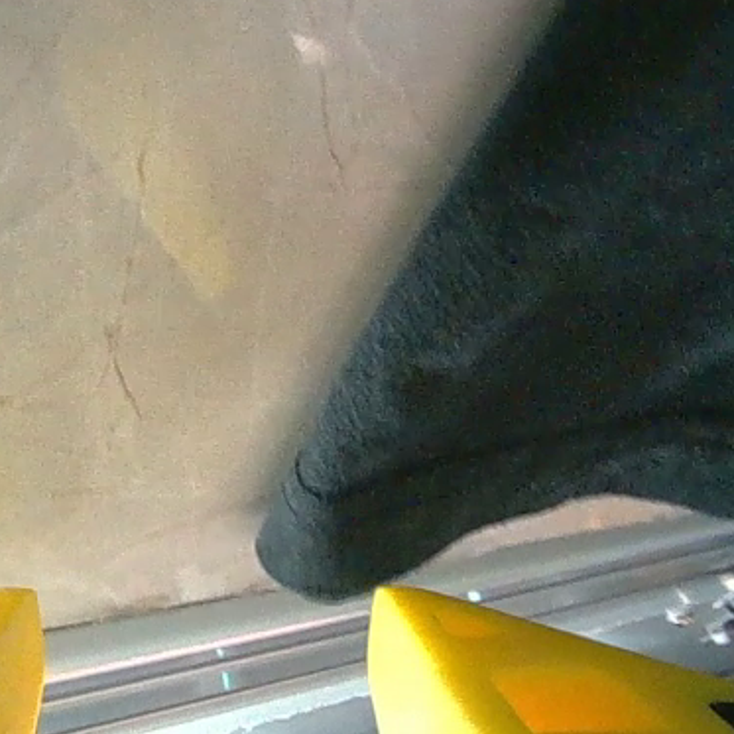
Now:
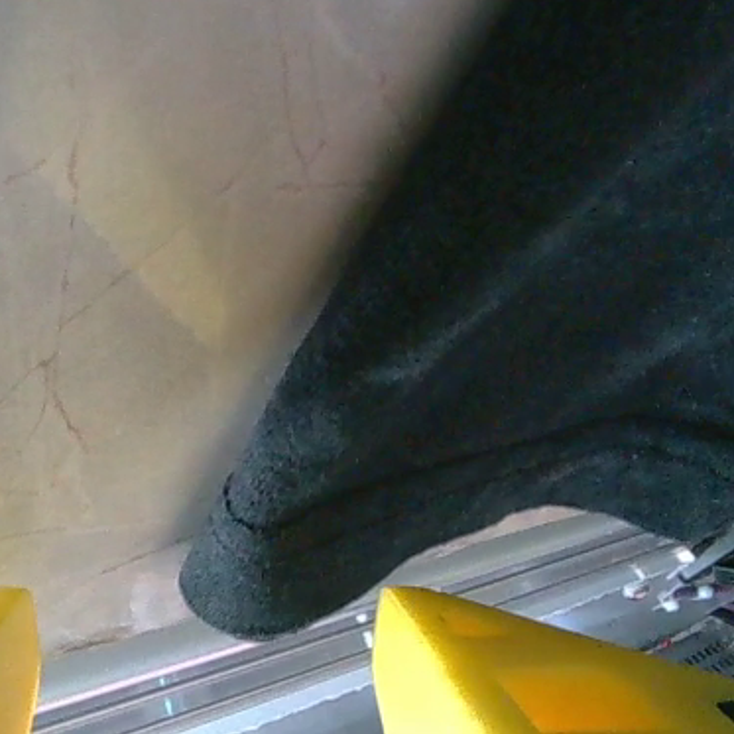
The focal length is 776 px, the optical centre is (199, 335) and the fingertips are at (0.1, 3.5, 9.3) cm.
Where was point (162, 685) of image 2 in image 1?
[220, 657]
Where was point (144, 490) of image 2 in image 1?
[192, 459]
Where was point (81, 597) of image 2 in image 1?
[129, 560]
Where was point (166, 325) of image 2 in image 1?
[216, 305]
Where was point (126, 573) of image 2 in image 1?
[173, 539]
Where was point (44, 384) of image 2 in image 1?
[106, 351]
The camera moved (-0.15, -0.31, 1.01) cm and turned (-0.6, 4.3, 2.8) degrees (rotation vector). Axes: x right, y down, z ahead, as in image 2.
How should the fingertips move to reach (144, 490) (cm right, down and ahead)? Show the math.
Same point in image 1: (192, 459)
Lens distortion: small
With the camera's turn undone = (192, 459) rotated by (0.6, -4.3, -2.8) degrees = (140, 453)
Parallax in y = 453 − 490 = -37 px
Pixels from centre = 453 − 335 = 118 px
Depth = (focal length × move down − pixels from centre × move ahead) / parallax = (776 × (-0.31) − 118 × 1.01) / (-37) = (-240.56 − 119.18) / (-37) = -359.74 / (-37) = 9.7 cm
Right of the camera = (x − centre x) × depth / focal length = (144 − 199) × 9.7 / 776 = -0.7 cm
Down from the camera = (y − centre y) × depth / focal length = (490 − 335) × 9.7 / 776 = 1.9 cm
Offset = (right, down, depth) − fingertips = (-0.7, 1.9, 9.7) − (0.1, 3.5, 9.3) = (-0.8, -1.6, 0.4) cm
Between the fingers? maybe
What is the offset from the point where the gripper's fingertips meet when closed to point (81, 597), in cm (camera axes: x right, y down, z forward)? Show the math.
Same point in image 1: (129, 560)
Lens distortion: small
With the camera's turn undone = (129, 560) rotated by (0.6, -4.3, -2.8) degrees = (81, 558)
Parallax in y = 558 − 597 = -39 px
Pixels from centre = 558 − 335 = 223 px
Depth = (focal length × move down − pixels from centre × move ahead) / parallax = (776 × (-0.31) − 223 × 1.01) / (-39) = (-240.56 − 225.23) / (-39) = -465.79 / (-39) = 11.9 cm
Right of the camera = (x − centre x) × depth / focal length = (81 − 199) × 11.9 / 776 = -1.8 cm
Down from the camera = (y − centre y) × depth / focal length = (597 − 335) × 11.9 / 776 = 4.0 cm
Offset = (right, down, depth) − fingertips = (-1.8, 4.0, 11.9) − (0.1, 3.5, 9.3) = (-1.9, 0.5, 2.6) cm
Between the fingers? no
